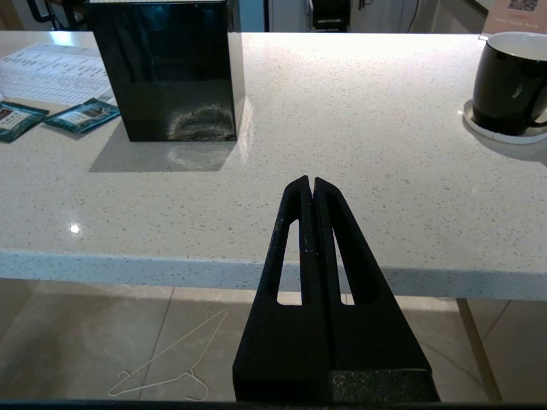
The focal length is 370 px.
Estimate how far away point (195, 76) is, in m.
0.401
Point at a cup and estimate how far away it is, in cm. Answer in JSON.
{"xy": [528, 60], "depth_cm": 38.3}
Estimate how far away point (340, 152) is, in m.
0.433
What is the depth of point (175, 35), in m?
0.370
